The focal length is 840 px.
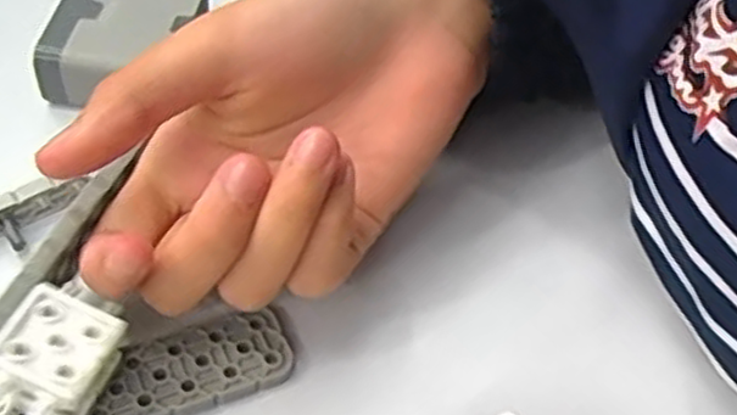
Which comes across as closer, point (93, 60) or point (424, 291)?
point (424, 291)

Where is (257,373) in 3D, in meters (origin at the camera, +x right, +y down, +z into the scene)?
(-0.032, 0.048, 0.239)

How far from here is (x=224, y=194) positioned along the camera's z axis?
211 mm

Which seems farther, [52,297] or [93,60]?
[93,60]

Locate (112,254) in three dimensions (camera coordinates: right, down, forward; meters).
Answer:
(-0.064, 0.012, 0.207)

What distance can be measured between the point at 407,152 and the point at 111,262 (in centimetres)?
9.3

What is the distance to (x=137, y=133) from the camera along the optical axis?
224 mm

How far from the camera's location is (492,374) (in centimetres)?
24.9

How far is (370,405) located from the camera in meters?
0.241

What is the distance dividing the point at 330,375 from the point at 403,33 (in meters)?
0.102

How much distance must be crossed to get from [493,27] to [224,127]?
87 mm

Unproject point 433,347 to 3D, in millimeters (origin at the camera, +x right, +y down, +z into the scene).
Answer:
(19, 42, 256)

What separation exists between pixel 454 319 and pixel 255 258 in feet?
0.247

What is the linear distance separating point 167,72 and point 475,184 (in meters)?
0.119

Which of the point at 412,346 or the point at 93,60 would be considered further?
the point at 93,60

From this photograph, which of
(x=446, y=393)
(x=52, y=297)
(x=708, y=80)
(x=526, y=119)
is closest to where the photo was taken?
(x=708, y=80)

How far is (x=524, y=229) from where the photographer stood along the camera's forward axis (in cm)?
28.7

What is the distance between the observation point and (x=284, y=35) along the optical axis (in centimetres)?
23.0

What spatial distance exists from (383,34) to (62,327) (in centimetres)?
12.0

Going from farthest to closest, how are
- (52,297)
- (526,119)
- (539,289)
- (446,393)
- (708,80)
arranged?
(526,119)
(539,289)
(446,393)
(52,297)
(708,80)

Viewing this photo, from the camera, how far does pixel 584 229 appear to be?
288mm

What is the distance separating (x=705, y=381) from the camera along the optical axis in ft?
0.838

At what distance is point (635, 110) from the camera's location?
228 mm
